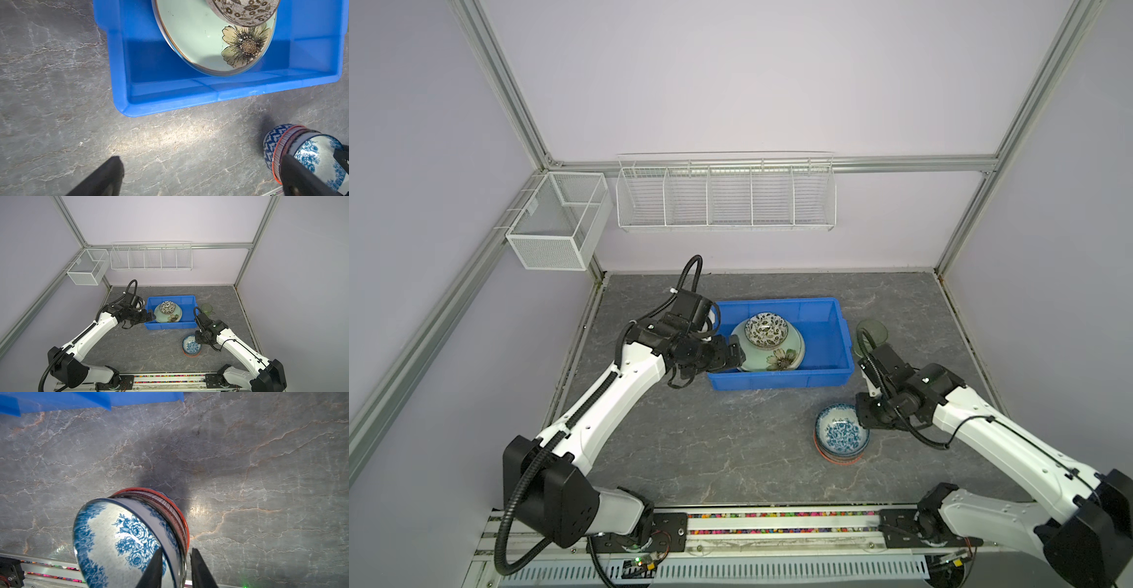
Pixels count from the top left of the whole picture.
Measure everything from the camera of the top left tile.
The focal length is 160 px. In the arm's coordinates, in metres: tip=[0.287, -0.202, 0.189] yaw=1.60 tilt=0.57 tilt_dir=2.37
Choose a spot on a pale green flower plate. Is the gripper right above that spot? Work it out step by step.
Pale green flower plate: pixel (189, 32)
Where the gripper would land: (149, 100)
Error right in the picture ≈ 0.051 m
Error up in the picture ≈ 0.096 m
Picture right, in the arm's axes = (cos(yaw), sin(yaw)) = (cos(1.60), sin(1.60)) = (-0.029, 1.000)
Picture up, in the arm's axes = (-sin(yaw), cos(yaw)) = (-1.000, -0.029)
Move = error right * picture right + error up * picture up = 0.051 * (-0.029, 1.000) + 0.096 * (-1.000, -0.029) = (-0.097, 0.048) m
Target = tip + move = (0.287, -0.202) + (-0.097, 0.048) = (0.190, -0.154) m
Length of the move = sqrt((-0.097)^2 + 0.048^2) = 0.108 m
Lined up (within 0.02 m)? 0.108 >= 0.02, so no
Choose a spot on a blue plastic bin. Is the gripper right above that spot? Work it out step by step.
Blue plastic bin: pixel (214, 97)
Where the gripper would land: (149, 100)
Error right in the picture ≈ 0.059 m
Error up in the picture ≈ 0.019 m
Picture right, in the arm's axes = (cos(yaw), sin(yaw)) = (cos(1.60), sin(1.60)) = (-0.029, 1.000)
Picture up, in the arm's axes = (-sin(yaw), cos(yaw)) = (-1.000, -0.029)
Move = error right * picture right + error up * picture up = 0.059 * (-0.029, 1.000) + 0.019 * (-1.000, -0.029) = (-0.021, 0.058) m
Target = tip + move = (0.287, -0.202) + (-0.021, 0.058) = (0.266, -0.144) m
Length of the move = sqrt((-0.021)^2 + 0.058^2) = 0.062 m
Lined up (within 0.02 m)? 0.062 >= 0.02, so no
